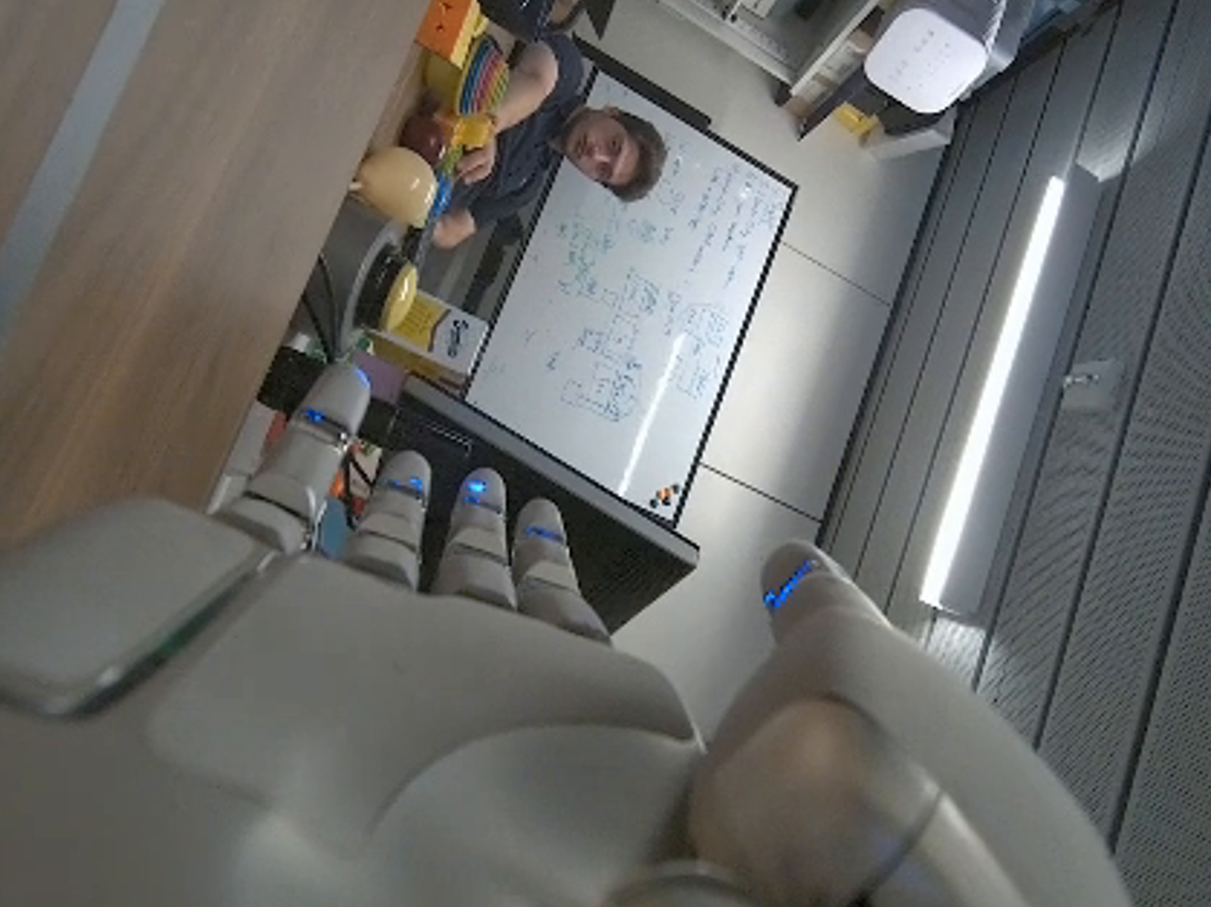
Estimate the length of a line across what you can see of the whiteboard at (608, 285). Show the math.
Real size ≈ 73.7 cm
Endpoints: (523, 251), (738, 337)
Apparent size = √((738 − 523)² + (337 − 251)²) = 232 px
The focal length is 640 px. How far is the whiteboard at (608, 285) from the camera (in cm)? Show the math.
Depth = focal length × real size ÷ apparent size = 640 × 73.7 ÷ 232 = 203.3 cm
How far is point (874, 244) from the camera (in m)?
2.451
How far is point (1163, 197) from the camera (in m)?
1.615
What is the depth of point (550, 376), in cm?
196.2
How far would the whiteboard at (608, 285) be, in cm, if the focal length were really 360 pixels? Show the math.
Depth = focal length × real size ÷ apparent size = 360 × 73.7 ÷ 232 = 114.4 cm
